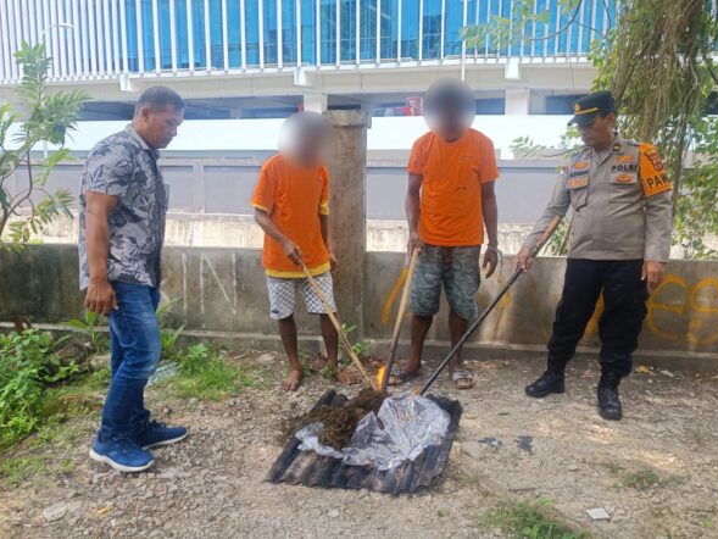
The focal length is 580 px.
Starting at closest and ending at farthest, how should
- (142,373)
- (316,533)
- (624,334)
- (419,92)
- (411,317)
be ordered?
1. (316,533)
2. (142,373)
3. (624,334)
4. (411,317)
5. (419,92)

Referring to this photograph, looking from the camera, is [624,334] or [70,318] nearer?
[624,334]

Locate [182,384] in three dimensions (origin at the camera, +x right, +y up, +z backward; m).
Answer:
(-1.24, -0.81, -4.13)

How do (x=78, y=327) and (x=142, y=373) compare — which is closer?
(x=142, y=373)

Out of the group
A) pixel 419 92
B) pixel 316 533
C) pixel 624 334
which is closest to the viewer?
pixel 316 533

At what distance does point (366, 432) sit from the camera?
3148 millimetres

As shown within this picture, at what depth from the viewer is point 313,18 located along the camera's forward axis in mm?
21150

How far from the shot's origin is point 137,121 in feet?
9.77

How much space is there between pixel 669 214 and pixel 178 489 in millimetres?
3084

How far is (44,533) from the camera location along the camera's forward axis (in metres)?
2.61

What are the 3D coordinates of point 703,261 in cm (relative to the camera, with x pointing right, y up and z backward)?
(251, 6, -415)

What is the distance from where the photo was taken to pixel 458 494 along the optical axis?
9.08 feet

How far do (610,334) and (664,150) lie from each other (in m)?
1.73

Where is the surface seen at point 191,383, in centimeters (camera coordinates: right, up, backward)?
(-118, -81, -415)

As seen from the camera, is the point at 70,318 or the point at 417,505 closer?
the point at 417,505

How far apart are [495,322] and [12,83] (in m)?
26.7

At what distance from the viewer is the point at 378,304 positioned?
15.2 ft

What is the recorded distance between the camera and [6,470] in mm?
3093

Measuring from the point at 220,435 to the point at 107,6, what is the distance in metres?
25.4

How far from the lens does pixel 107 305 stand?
9.16 feet

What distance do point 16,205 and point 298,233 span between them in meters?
2.41

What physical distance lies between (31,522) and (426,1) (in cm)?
2017

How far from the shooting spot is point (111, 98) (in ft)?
80.2
